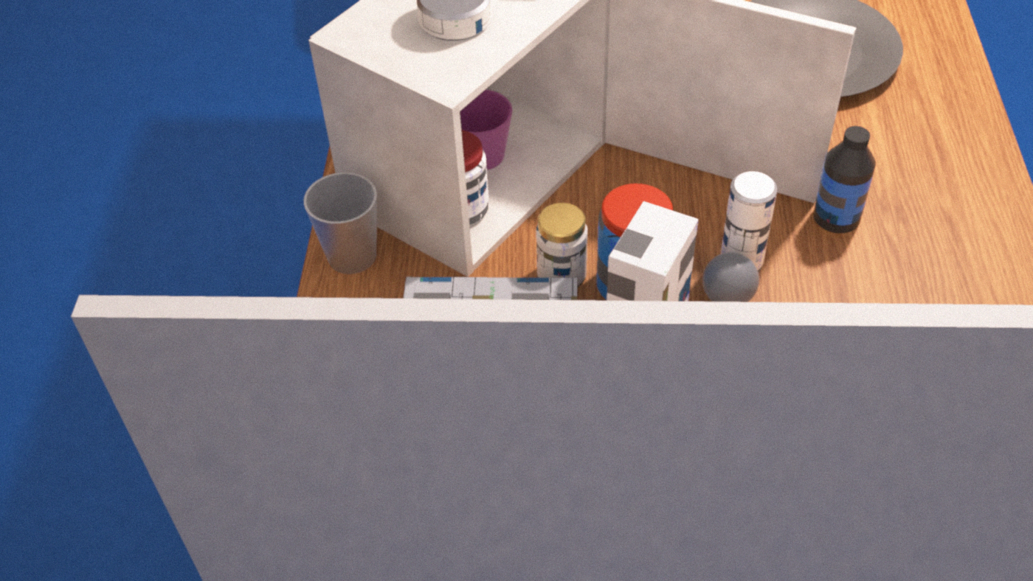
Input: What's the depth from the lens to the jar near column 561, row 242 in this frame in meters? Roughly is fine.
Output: around 1.4 meters
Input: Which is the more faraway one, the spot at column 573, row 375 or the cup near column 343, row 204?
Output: the cup near column 343, row 204
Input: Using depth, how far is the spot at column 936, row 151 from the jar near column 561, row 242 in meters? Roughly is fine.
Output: around 0.6 meters
